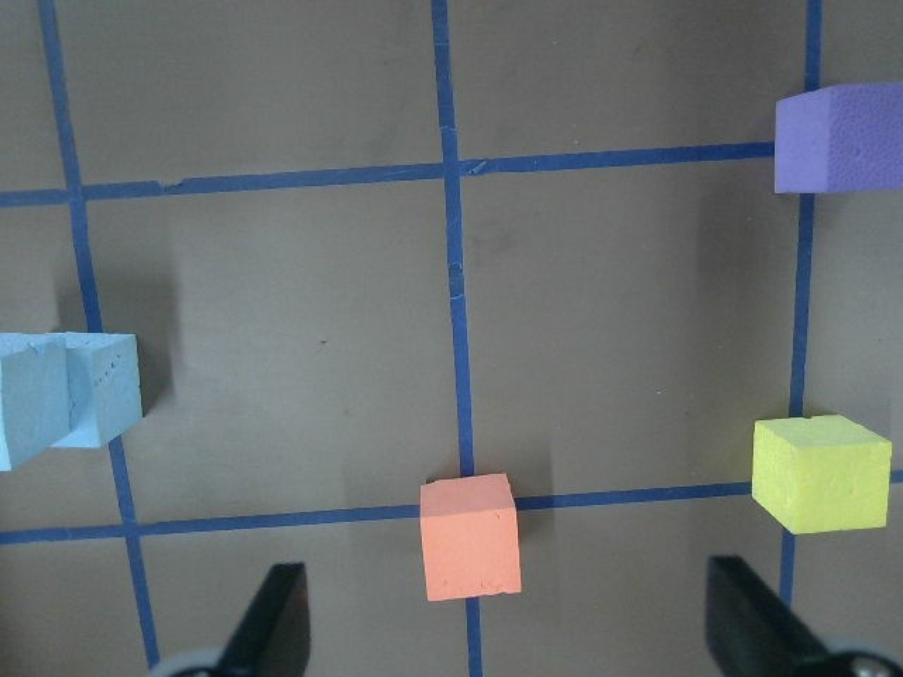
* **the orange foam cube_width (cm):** 5.9
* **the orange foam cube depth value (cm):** 41.0
